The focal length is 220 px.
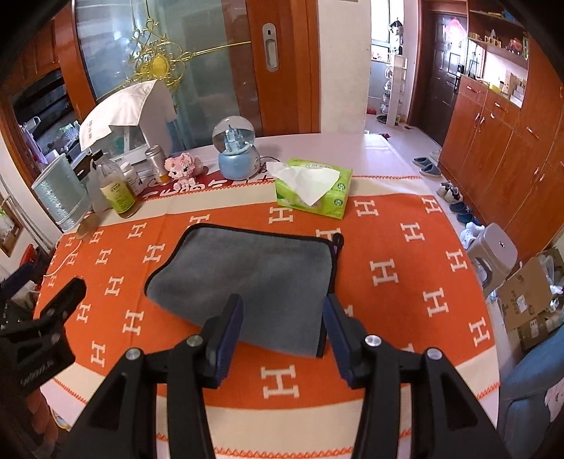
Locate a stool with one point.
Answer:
(494, 254)

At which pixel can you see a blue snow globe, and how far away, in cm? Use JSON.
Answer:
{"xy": [236, 148], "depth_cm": 45.3}

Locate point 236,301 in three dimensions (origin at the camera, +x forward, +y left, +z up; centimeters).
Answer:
(11.5, 2.6, -3.3)

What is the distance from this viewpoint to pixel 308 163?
41.0 cm

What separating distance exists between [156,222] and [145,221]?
4.0 cm

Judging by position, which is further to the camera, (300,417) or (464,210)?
(464,210)

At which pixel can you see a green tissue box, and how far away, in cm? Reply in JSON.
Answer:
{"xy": [314, 189], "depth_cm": 36.4}

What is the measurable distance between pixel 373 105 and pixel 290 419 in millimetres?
3505

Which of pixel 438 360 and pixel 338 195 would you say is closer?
pixel 438 360

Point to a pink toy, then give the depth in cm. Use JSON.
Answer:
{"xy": [182, 170], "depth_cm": 48.0}

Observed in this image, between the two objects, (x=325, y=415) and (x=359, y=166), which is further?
(x=359, y=166)

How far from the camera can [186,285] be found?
0.319 metres

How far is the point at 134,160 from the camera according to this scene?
50.2 centimetres

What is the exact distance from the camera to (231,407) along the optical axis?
22.2cm

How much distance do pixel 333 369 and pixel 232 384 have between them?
0.453 ft

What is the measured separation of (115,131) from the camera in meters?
0.420

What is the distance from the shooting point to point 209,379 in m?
0.067

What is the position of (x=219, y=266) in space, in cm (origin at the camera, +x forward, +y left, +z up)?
(34.9, 10.5, -3.9)

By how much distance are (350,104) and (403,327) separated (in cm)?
64.8

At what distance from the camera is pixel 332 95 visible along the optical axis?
54.7 centimetres

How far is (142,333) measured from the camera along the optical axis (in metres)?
0.287
